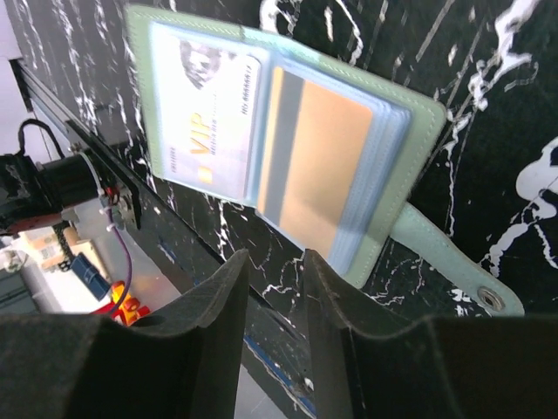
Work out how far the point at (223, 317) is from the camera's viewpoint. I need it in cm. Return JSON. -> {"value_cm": 8.6}
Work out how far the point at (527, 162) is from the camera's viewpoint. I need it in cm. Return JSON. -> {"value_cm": 10.8}
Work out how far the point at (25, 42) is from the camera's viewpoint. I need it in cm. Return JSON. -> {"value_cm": 48.9}
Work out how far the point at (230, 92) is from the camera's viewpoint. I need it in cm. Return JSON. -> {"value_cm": 17.5}
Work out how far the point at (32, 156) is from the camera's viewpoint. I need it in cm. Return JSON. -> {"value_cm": 67.3}
